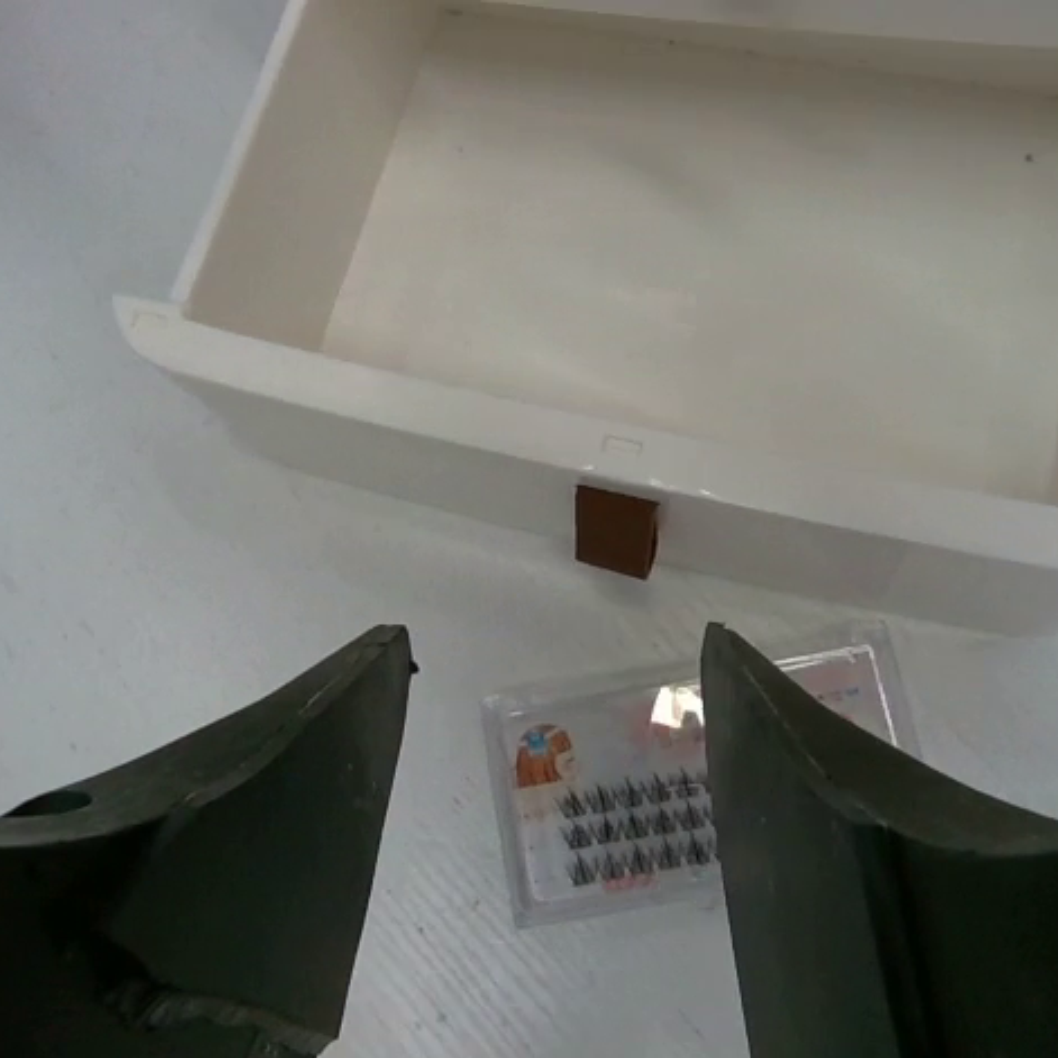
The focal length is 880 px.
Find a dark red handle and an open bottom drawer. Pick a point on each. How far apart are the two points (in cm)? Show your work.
Dark red handle: pixel (616, 531), depth ≈ 22.2 cm
Open bottom drawer: pixel (769, 270), depth ≈ 28.5 cm
Difference in the image plane ≈ 10.0 cm
Depth difference = 28.5 − 22.2 = 6.3 cm
Total distance = √(difference in the image plane² + depth difference²) = √(10.0² + 6.3²) = 11.8 cm
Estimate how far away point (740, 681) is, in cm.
11.8
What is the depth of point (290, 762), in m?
0.094
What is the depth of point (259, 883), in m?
0.086
